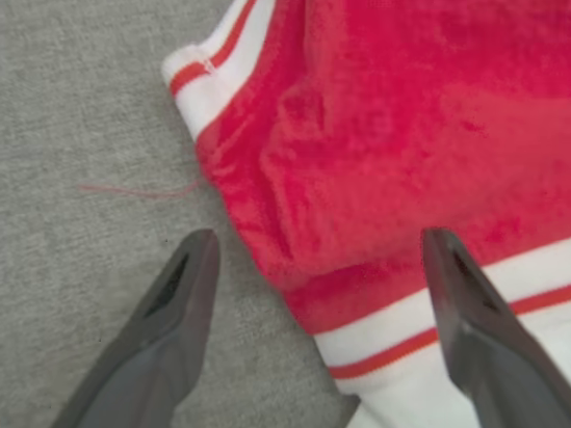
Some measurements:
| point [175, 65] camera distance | 5 in |
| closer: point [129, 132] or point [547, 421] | Point [547, 421] |
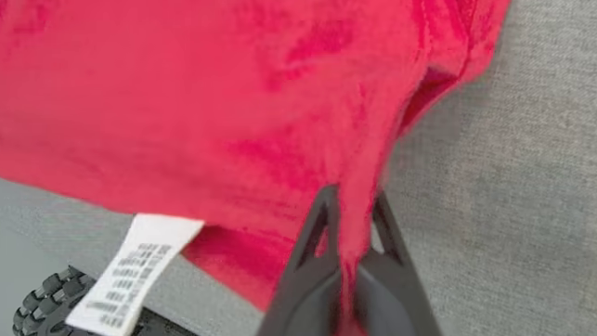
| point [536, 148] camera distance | 6 in |
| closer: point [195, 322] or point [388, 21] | Point [388, 21] |
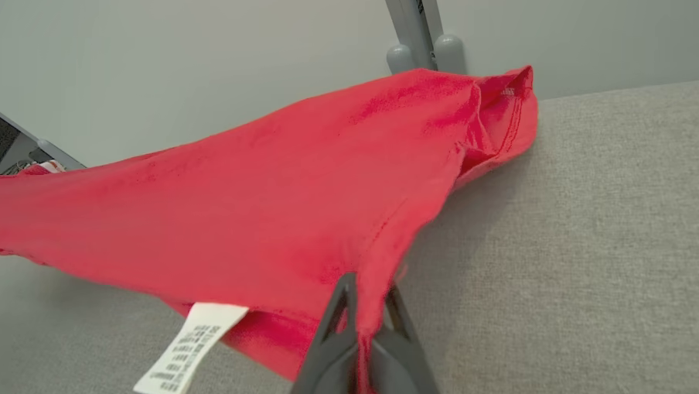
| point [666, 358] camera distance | 5 in |
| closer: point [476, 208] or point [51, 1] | Point [476, 208] |
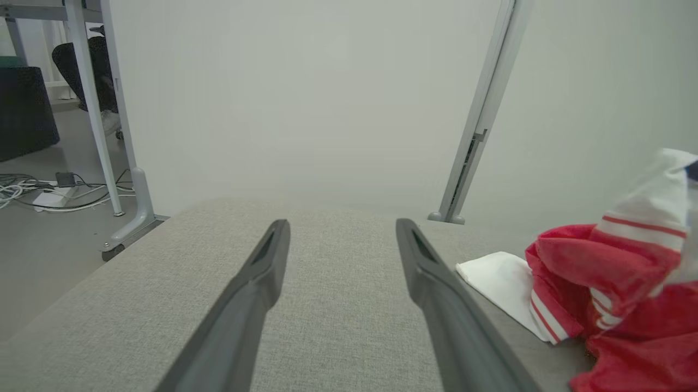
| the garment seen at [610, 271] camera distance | 8 in |
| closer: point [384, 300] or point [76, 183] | Point [384, 300] |
